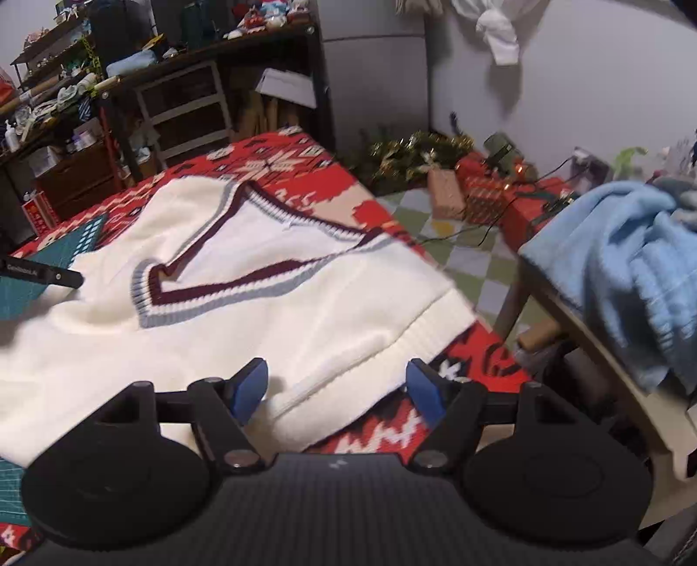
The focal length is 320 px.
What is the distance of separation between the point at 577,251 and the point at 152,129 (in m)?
1.83

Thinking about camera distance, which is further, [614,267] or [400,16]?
[400,16]

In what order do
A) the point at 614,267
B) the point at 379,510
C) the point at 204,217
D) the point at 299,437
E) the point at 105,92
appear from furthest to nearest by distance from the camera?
the point at 105,92 → the point at 204,217 → the point at 614,267 → the point at 299,437 → the point at 379,510

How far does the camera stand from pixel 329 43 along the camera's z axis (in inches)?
44.11

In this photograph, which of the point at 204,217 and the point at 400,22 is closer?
the point at 204,217

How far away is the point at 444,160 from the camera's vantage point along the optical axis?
1.34m

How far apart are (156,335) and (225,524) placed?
207 mm

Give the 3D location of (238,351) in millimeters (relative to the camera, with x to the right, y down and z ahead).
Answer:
(-61, 38, 188)

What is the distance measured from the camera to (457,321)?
181mm

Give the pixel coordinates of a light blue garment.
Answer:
(618, 261)

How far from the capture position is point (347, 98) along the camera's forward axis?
4.362ft

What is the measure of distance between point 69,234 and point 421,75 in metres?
1.61

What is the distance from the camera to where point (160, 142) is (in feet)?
4.83

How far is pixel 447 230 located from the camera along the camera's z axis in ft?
3.50

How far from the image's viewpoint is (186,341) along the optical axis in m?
0.20

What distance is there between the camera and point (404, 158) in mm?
1321

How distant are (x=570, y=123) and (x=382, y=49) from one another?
2.954ft

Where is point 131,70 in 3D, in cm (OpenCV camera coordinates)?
(-89.3, -94.4, 94.0)
